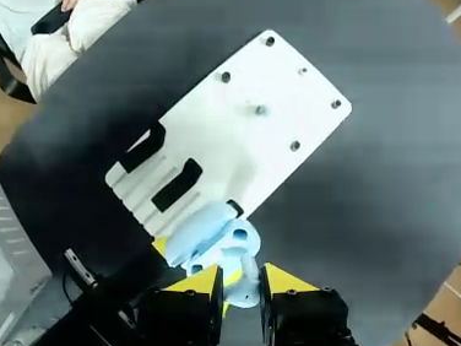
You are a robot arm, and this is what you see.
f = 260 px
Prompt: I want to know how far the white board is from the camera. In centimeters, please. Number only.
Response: 31.0

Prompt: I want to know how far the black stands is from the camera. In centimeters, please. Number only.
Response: 27.6

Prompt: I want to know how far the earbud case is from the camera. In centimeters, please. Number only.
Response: 14.3

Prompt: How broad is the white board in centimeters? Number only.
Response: 15.9

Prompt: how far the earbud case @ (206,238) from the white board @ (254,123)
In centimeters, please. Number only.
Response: 19.6

